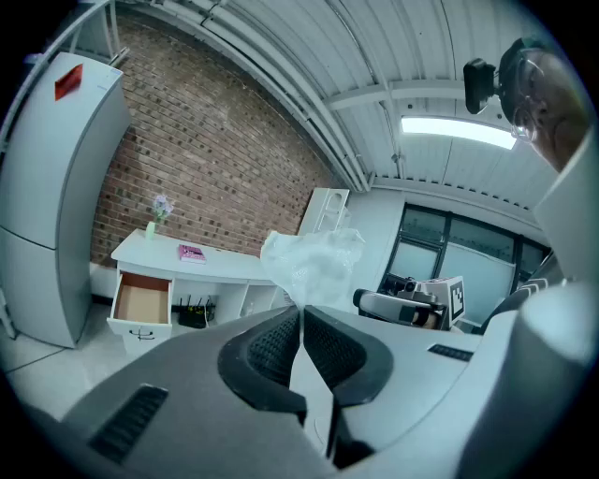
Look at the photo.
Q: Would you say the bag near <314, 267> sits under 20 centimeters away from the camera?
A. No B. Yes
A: B
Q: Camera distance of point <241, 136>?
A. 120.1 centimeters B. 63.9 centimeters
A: A
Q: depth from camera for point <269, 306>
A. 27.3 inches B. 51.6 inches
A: B
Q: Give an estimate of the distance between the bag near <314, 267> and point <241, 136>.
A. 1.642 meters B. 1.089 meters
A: A
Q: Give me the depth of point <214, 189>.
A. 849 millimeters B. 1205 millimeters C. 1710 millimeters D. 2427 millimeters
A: B
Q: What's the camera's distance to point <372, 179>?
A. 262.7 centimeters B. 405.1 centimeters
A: A
